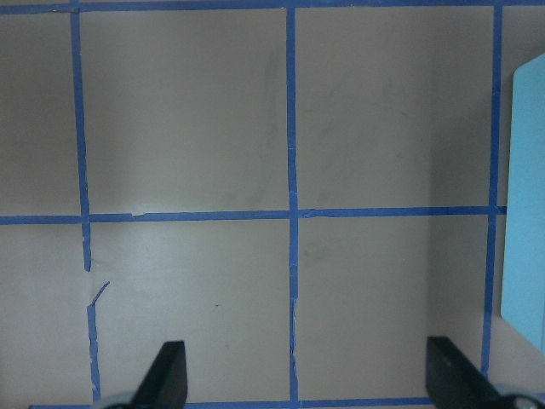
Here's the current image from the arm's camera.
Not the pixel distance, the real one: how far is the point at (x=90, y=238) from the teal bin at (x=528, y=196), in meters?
0.498 m
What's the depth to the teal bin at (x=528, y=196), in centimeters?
42.3 cm
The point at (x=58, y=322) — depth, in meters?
0.479 m
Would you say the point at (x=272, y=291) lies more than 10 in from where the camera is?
yes
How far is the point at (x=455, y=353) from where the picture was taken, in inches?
5.1 in
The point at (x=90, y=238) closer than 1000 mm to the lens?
yes
